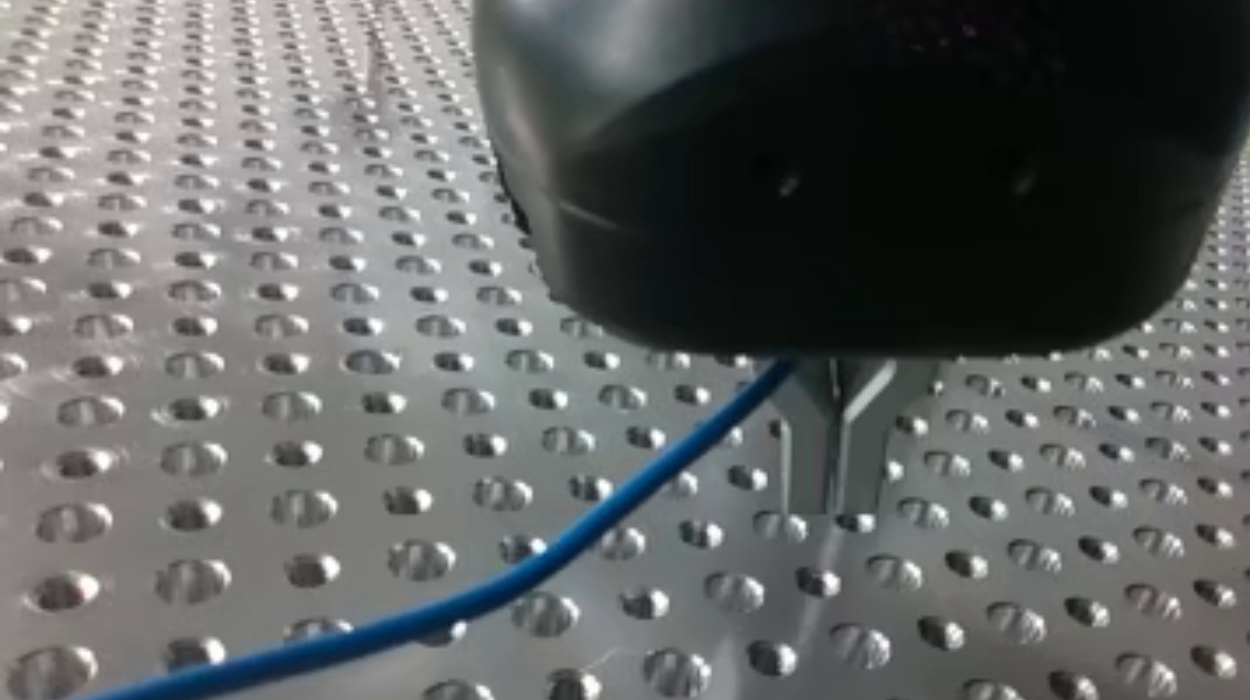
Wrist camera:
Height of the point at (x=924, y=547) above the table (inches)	0.0
